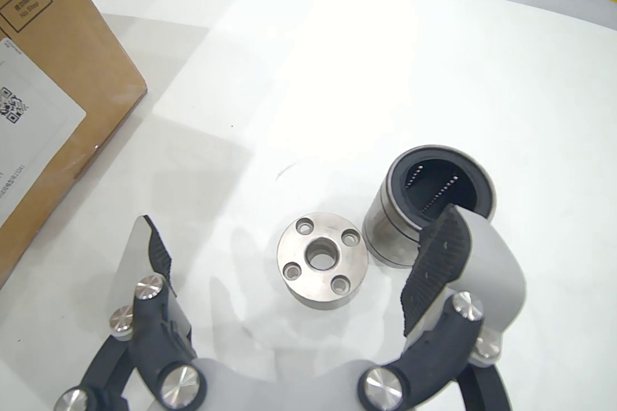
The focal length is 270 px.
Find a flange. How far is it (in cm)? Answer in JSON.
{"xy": [331, 270], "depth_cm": 16.0}
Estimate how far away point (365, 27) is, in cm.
27.9
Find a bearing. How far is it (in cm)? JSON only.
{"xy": [393, 227], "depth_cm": 13.5}
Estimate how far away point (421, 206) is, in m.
0.165
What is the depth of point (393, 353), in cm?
16.0
